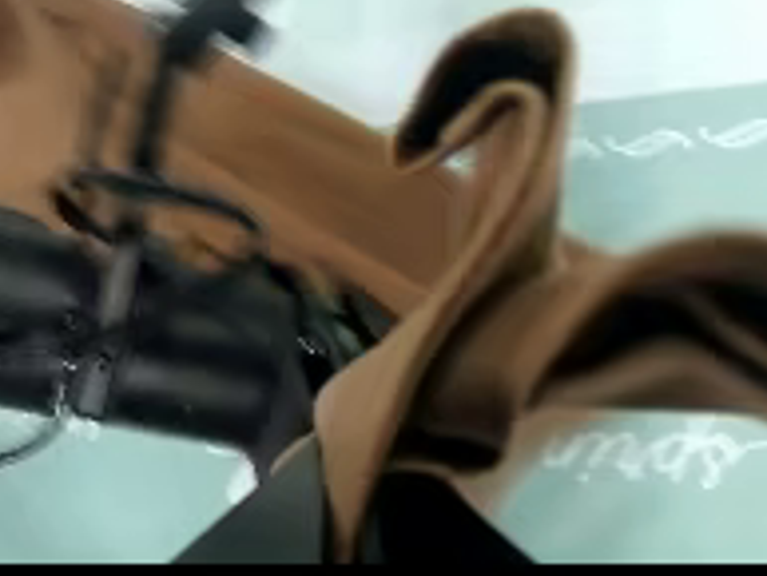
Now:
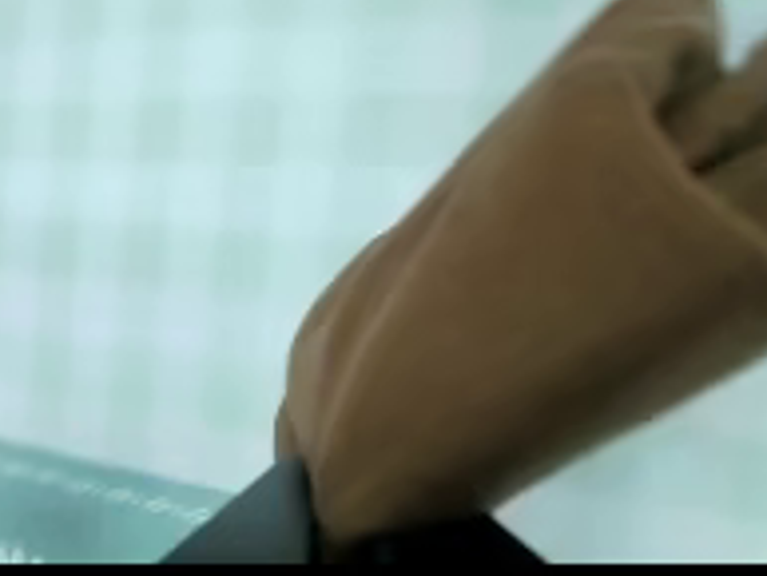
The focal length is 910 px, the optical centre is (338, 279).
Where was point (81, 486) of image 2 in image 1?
out of view
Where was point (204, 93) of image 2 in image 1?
out of view
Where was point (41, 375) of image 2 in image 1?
out of view
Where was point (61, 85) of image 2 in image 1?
out of view
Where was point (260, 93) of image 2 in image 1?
out of view
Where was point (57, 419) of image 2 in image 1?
out of view
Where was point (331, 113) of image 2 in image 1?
out of view
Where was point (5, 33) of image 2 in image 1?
out of view
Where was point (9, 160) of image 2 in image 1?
out of view
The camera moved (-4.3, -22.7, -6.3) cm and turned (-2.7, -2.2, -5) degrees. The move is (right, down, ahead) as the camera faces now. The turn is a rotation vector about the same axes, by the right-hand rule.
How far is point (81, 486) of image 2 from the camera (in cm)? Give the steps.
Match in image 1: out of view, so can't triangulate
Estimated depth ≈ 62.7 cm
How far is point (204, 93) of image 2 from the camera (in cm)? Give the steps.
Match in image 1: out of view, so can't triangulate
Estimated depth ≈ 57.2 cm
